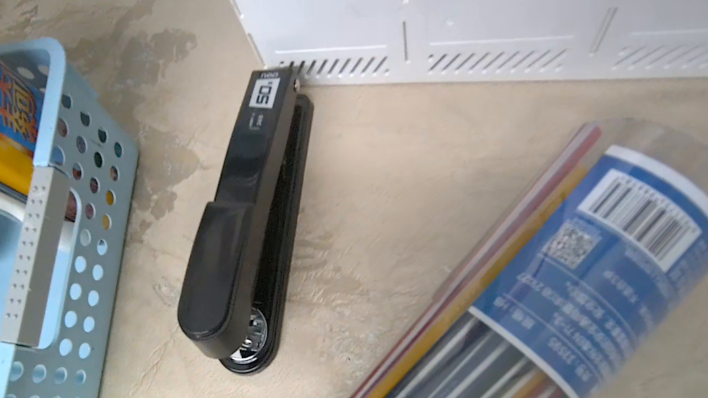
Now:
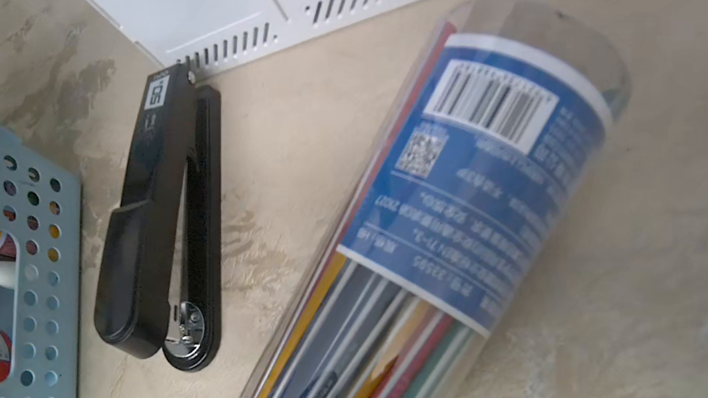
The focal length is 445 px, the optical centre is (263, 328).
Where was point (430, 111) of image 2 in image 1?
[585, 209]
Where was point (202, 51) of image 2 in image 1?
[310, 62]
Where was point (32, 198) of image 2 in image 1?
[97, 159]
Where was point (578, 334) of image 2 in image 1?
out of view
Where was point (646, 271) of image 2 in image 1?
[699, 381]
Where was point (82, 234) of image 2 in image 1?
[132, 205]
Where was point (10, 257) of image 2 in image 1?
[70, 218]
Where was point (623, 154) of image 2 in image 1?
hidden
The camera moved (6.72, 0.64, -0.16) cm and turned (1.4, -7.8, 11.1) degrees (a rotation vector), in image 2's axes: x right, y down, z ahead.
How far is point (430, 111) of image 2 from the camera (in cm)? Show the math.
In image 1: (585, 209)
Lens distortion: small, but non-square pixels can throw off triangulation
Depth ≈ 13.6 cm
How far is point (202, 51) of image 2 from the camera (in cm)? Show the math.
In image 1: (310, 62)
Lens distortion: small, but non-square pixels can throw off triangulation
Depth ≈ 24.8 cm
